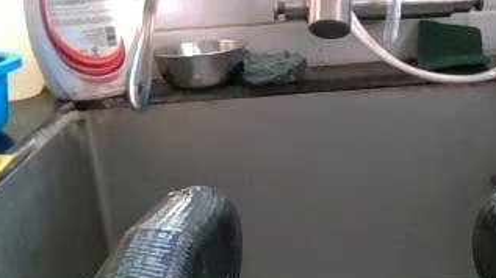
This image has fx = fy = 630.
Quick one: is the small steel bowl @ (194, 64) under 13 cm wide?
Yes
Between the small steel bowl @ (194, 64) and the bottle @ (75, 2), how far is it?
10.9 cm
